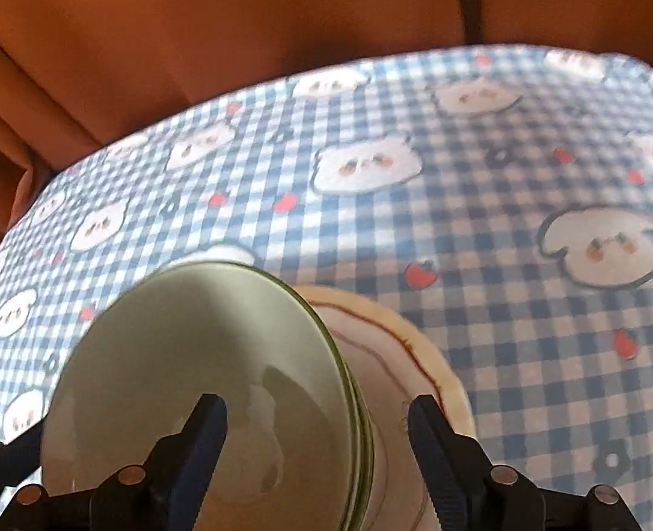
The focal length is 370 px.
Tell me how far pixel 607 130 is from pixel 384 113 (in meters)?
0.252

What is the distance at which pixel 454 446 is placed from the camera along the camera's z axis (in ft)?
0.267

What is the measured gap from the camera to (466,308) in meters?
0.231

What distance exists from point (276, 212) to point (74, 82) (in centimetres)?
44.0

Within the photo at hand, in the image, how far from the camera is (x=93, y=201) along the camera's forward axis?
460mm

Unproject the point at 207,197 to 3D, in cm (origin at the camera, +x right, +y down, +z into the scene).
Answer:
(-12.3, -7.3, 37.0)

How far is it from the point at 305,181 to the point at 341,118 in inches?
4.23

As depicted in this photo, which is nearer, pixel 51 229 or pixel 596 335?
pixel 596 335

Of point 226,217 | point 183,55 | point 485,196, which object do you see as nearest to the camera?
point 485,196

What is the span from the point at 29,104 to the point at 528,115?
0.715 m

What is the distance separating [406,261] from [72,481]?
24.2 cm

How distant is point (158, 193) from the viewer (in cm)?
40.7

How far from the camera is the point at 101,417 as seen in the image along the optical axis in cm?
12.5

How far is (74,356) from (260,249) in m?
0.196

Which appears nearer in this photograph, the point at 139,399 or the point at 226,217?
the point at 139,399

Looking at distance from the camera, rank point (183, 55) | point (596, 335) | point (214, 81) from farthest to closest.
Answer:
point (214, 81) → point (183, 55) → point (596, 335)

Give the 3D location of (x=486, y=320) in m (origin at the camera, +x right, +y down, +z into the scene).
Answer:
(0.104, 0.034, 0.223)

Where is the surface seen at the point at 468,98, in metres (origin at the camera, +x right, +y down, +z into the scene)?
(0.158, -0.190, 0.364)

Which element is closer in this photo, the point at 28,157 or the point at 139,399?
the point at 139,399

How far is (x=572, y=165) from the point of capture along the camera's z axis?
0.278 meters

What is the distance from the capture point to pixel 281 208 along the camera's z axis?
0.330 meters

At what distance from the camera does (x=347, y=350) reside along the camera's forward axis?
185 mm

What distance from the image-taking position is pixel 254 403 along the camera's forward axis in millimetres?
146
